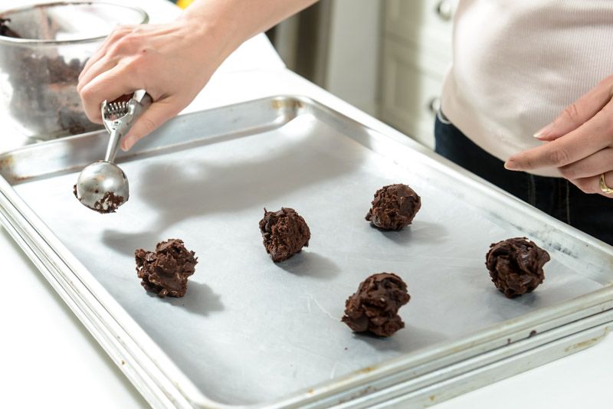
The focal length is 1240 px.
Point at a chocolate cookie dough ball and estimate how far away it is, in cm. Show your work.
Pixel: (377, 305)
Edge pixels: (353, 330), (401, 279)
Size in the image = sqrt((401 - 353)**2 + (330 - 279)**2) = 70 px
Physical size ~ 5.3 cm
Depth = focal length * physical size / size in the image = 1240 * 5.3 / 70 = 93.9 cm
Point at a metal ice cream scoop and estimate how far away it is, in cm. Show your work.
Pixel: (105, 172)
Edge pixels: (94, 209), (134, 93)
Size in the image = sqrt((134 - 94)**2 + (209 - 93)**2) = 123 px
Physical size ~ 10.9 cm
Depth = focal length * physical size / size in the image = 1240 * 10.9 / 123 = 109.9 cm
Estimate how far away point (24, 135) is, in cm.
127.5
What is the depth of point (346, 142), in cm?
125.1
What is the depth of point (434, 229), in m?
1.09
